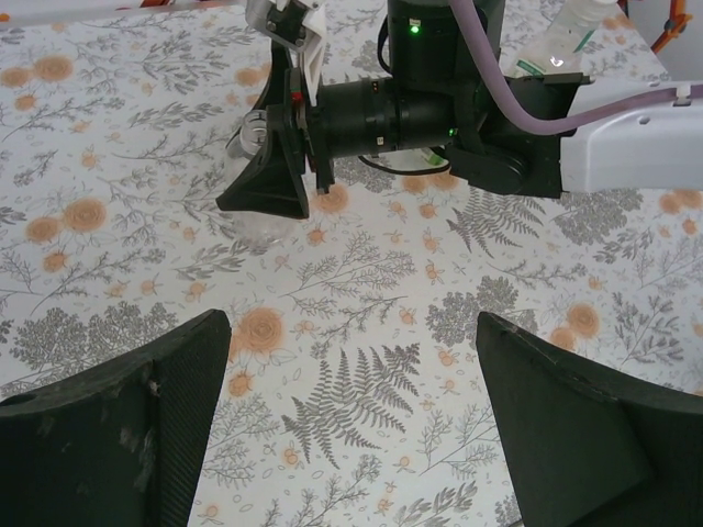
So how far away from us is point (491, 419) in this picture?
A. 43.8 cm B. 9.6 cm C. 20.5 cm D. 93.8 cm
A. 43.8 cm

So how far away from us is point (523, 335) in this picture?
A. 2.7 cm B. 7.0 cm C. 11.3 cm D. 4.3 cm
C. 11.3 cm

So how far away from us is point (82, 461) in this picture?
A. 3.4 cm B. 14.8 cm C. 7.0 cm
C. 7.0 cm

So how far away from us is point (620, 305) in this picture?
A. 51.4 cm B. 24.5 cm C. 35.5 cm D. 17.0 cm
A. 51.4 cm

